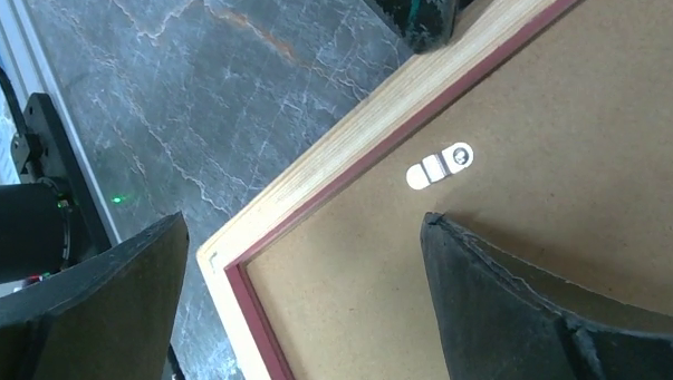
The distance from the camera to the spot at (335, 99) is 18.8cm.
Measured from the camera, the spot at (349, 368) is 18.1cm away.
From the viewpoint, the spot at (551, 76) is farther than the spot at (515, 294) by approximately 4.5cm.
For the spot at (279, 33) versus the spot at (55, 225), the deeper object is the spot at (55, 225).
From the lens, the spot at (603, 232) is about 12.9cm away.
